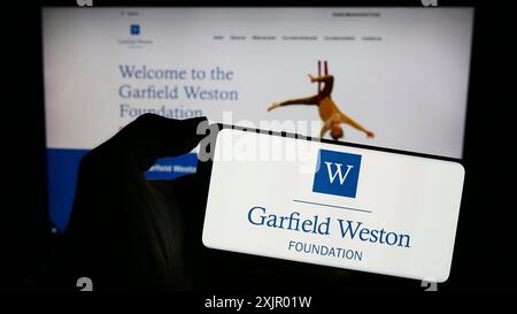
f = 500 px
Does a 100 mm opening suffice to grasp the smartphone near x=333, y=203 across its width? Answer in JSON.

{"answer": true}

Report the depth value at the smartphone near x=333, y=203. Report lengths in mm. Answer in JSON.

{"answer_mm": 286}

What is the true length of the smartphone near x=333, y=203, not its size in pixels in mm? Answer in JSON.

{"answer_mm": 144}

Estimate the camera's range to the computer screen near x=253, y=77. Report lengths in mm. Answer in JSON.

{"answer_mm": 628}

